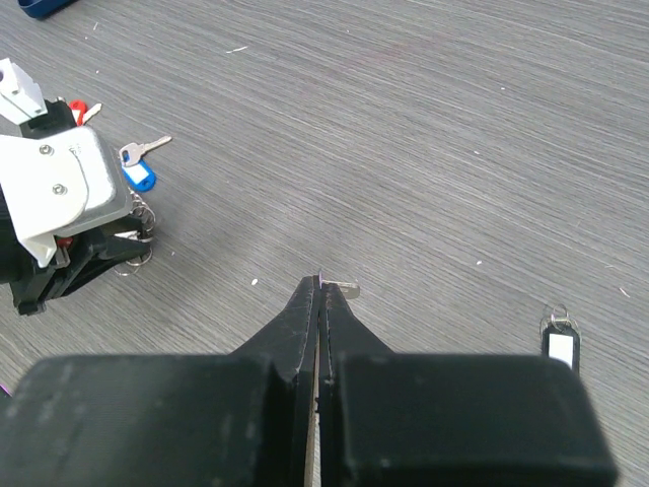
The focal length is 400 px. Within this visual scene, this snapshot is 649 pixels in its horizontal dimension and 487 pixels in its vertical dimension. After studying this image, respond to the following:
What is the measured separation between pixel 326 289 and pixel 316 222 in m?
0.195

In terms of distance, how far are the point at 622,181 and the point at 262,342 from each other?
312 mm

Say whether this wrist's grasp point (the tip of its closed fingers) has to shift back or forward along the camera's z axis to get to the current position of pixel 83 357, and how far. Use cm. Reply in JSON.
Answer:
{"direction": "back", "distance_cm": 11.5}

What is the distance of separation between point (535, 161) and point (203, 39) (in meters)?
0.341

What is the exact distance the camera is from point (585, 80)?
0.314 m

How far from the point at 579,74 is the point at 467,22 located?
0.344 ft

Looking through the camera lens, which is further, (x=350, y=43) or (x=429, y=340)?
(x=350, y=43)

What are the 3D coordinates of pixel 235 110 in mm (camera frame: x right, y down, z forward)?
(-85, -125, 373)

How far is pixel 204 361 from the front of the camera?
0.034 metres

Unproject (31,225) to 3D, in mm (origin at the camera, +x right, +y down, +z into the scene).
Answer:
(-132, -8, 177)

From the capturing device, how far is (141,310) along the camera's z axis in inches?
12.99

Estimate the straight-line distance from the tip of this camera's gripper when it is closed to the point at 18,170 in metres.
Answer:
0.145

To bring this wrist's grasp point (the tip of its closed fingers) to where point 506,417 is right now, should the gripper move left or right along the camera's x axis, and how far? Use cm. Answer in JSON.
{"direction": "right", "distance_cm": 1.7}

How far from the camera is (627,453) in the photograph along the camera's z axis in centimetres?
24.0

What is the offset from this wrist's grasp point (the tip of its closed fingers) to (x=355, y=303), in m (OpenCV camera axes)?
(0.025, 0.028, 0.149)

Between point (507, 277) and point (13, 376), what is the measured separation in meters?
0.409

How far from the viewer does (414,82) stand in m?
0.344

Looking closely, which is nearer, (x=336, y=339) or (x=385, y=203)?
(x=336, y=339)

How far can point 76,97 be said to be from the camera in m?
0.417

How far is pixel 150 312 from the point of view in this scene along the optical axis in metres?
0.328

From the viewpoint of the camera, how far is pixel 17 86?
173 millimetres

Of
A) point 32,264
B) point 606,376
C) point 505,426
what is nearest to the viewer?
point 505,426

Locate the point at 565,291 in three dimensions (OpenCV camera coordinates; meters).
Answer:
(0.166, 0.034, 0.272)

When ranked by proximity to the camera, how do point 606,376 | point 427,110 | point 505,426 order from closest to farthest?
point 505,426 → point 606,376 → point 427,110

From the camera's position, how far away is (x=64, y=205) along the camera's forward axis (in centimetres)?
17.8

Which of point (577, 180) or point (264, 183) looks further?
point (264, 183)

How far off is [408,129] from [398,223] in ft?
0.276
